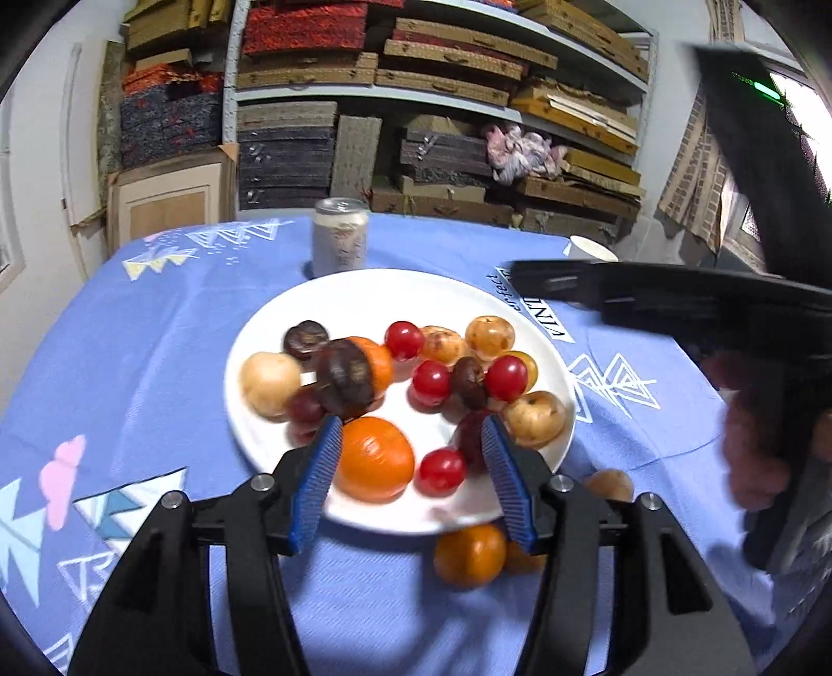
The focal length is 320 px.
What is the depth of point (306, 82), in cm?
83.2
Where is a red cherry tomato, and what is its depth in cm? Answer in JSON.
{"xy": [440, 472], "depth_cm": 16.4}
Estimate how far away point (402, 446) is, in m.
0.159
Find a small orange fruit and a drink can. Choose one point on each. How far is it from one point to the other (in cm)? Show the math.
Small orange fruit: at (377, 466), depth ~ 15.0 cm
Drink can: at (342, 219), depth ~ 31.0 cm
Gap across the image ~ 19.7 cm
Depth gap = 31.0 - 15.0 = 16.0 cm
Total distance = sqrt(gap across the image**2 + depth gap**2) = sqrt(19.7**2 + 16.0**2) = 25.4 cm
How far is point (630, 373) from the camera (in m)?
0.303
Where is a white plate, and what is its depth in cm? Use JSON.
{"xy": [362, 301], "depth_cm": 30.8}
